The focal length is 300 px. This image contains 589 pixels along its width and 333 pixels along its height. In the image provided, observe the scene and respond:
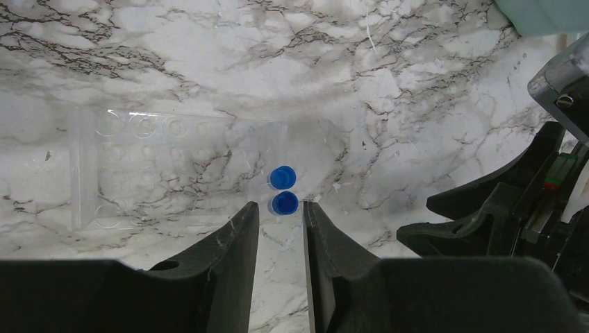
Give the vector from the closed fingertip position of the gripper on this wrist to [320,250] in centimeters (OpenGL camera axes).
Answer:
(1.4, -0.4, 6.3)

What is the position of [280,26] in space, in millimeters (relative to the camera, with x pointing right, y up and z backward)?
(-14, 114, -238)

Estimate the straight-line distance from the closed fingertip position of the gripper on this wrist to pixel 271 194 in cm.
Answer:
10.6

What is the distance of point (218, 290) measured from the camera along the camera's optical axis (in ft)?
0.22

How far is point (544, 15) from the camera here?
281 mm

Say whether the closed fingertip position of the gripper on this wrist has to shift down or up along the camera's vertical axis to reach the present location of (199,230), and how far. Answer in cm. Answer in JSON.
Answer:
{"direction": "down", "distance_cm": 2.9}

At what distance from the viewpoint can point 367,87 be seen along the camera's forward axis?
27.1 cm

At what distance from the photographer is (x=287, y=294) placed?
0.27 m

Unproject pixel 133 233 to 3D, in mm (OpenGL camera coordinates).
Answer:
(-122, -47, -222)

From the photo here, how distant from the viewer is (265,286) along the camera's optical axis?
264 mm

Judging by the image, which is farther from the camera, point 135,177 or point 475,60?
point 475,60

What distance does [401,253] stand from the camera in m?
0.31

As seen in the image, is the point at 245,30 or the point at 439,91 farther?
the point at 439,91

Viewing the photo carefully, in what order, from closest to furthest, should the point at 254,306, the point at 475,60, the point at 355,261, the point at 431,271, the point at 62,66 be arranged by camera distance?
the point at 431,271, the point at 355,261, the point at 62,66, the point at 254,306, the point at 475,60

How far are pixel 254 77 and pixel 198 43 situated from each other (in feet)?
0.15

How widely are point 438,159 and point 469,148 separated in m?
0.04

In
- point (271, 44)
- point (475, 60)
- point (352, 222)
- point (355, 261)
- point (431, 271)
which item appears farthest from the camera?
point (475, 60)

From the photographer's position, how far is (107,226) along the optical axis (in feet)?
0.71

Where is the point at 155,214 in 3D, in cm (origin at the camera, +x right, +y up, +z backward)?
(-10.6, -3.3, -22.5)

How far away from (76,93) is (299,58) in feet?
0.53

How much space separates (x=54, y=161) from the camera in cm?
20.0

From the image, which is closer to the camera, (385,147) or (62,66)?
(62,66)

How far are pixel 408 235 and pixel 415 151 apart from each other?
0.310 feet

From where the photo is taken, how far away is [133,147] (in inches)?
8.45

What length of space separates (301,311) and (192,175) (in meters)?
0.16

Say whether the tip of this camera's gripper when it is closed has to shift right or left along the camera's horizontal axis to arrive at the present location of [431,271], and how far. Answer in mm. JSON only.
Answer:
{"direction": "right", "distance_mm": 22}

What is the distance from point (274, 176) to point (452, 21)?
0.26 m
